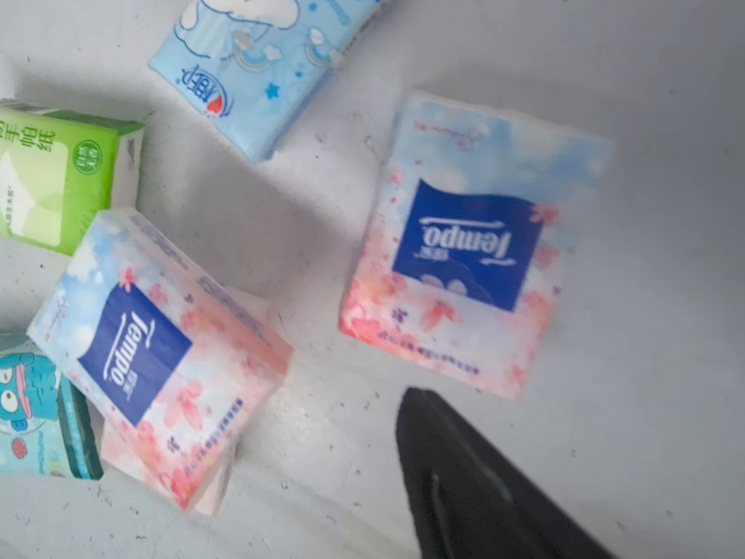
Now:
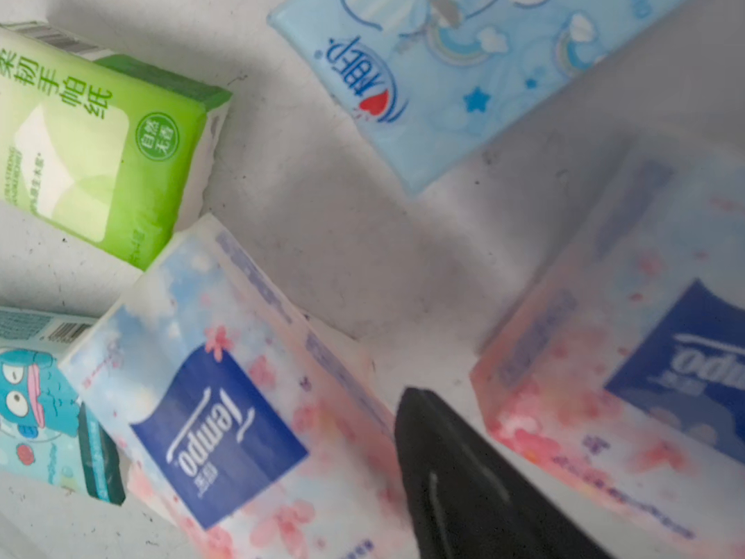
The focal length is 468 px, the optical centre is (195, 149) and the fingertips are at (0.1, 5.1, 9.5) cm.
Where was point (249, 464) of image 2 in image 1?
[156, 363]
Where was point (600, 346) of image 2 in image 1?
[383, 240]
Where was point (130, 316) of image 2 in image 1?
[71, 276]
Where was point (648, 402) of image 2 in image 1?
[419, 272]
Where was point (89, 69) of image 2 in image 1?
[38, 120]
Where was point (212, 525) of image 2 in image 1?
[139, 420]
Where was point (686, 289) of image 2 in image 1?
[417, 187]
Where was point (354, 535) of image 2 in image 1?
[229, 397]
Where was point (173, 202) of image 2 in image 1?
[104, 203]
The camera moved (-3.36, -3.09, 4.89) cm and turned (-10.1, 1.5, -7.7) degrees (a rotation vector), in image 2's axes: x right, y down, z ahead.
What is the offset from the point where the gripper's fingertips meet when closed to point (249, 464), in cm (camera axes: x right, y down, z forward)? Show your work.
Same point in image 1: (156, 363)
Lens distortion: small
Without the rotation = (156, 363) rotated by (10.1, -1.5, 7.7) degrees = (125, 263)
Shift in y = 263 - 464 = -201 px
Pixels from centre = 263 - 149 = 114 px
Depth = (focal length * move down - pixels from centre * move ahead) / shift = (468 * (-3.09) - 114 * 4.89) / (-201) = (-1446.12 - 557.46) / (-201) = -2003.58 / (-201) = 10.0 cm
Right of the camera ~ 1.2 cm
Down from the camera ~ 6.3 cm
Offset = (right, down, depth) - fingertips = (1.2, 6.3, 10.0) - (0.1, 5.1, 9.5) = (1.1, 1.2, 0.5) cm
Between the fingers? maybe
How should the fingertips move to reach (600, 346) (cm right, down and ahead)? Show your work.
Same point in image 1: (383, 240)
Lens distortion: small
Without the rotation = (383, 240) rotated by (10.1, -1.5, 7.7) degrees = (357, 179)
Shift in x = 357 - 600 = -243 px
Pixels from centre = 357 - 195 = 162 px
Depth = (focal length * move right - pixels from centre * move ahead) / shift = (468 * (-3.36) - 162 * 4.89) / (-243) = (-1572.48 - 792.18) / (-243) = -2364.66 / (-243) = 9.7 cm
Right of the camera ~ 8.5 cm
Down from the camera ~ 3.8 cm
Offset = (right, down, depth) - fingertips = (8.5, 3.8, 9.7) - (0.1, 5.1, 9.5) = (8.4, -1.3, 0.2) cm
Between the fingers? no
